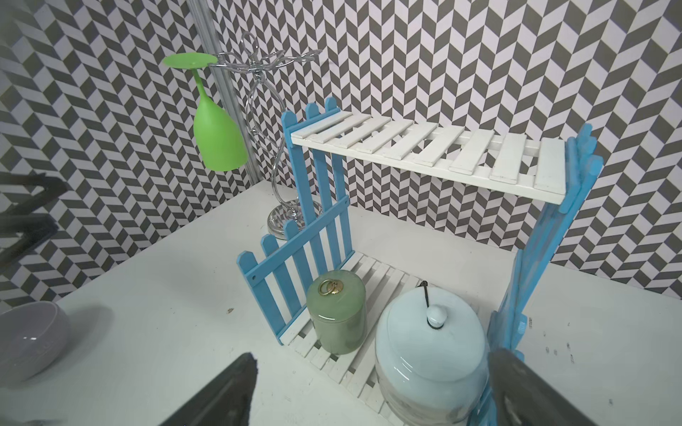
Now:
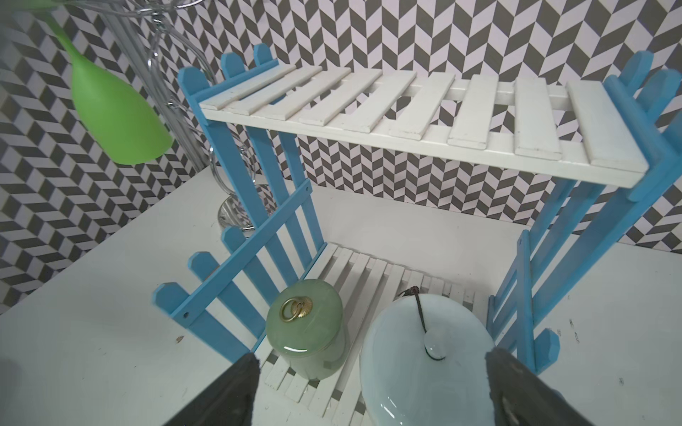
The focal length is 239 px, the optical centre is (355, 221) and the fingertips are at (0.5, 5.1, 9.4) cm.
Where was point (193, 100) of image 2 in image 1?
[287, 131]
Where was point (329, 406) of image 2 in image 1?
[345, 376]
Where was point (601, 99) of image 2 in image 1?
[557, 151]
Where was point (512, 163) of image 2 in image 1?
[485, 184]
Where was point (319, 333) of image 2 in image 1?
[346, 308]
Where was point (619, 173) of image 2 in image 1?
[549, 194]
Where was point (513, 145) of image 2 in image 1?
[489, 173]
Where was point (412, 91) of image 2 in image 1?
[432, 136]
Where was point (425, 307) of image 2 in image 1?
[430, 293]
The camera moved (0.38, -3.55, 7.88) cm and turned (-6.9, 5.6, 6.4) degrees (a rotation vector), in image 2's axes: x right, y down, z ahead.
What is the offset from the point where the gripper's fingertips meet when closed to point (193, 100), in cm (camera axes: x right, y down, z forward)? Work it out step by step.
Same point in image 1: (287, 131)
Lens distortion: small
With the camera's turn undone = (287, 131) rotated by (6.9, -5.6, -6.4) degrees = (244, 103)
Disparity in x = 244 - 193 = 51 px
Pixels from centre = 244 - 355 = -111 px
Depth = (focal length · move right - pixels from centre · move ahead) / disparity = (239 · 0.38 - (-111) · 7.88) / 51 = (90.82 - (-874.68)) / 51 = 965.5 / 51 = 18.9 cm
Right of the camera ≈ -12.9 cm
Down from the camera ≈ -9.0 cm
From the fingertips = (right, down, depth) - fingertips = (-12.9, -9.0, 18.9) - (0.5, 5.1, 9.4) = (-13.4, -14.1, 9.5) cm
If I closed now, would that point be between the fingertips? no
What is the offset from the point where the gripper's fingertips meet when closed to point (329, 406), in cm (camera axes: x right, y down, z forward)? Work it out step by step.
Same point in image 1: (345, 376)
Lens distortion: small
With the camera's turn undone = (345, 376) rotated by (6.9, -5.6, -6.4) degrees = (338, 340)
Disparity in y = 340 - 406 = -66 px
Pixels from centre = 340 - 221 = 119 px
Depth = (focal length · move down - pixels from centre · move ahead) / disparity = (239 · (-3.55) - 119 · 7.88) / (-66) = (-848.45 - 937.72) / (-66) = -1786.17 / (-66) = 27.1 cm
Right of the camera ≈ -3.1 cm
Down from the camera ≈ 19.6 cm
From the fingertips = (right, down, depth) - fingertips = (-3.1, 19.6, 27.1) - (0.5, 5.1, 9.4) = (-3.6, 14.5, 17.7) cm
If I closed now, would that point be between the fingertips? no
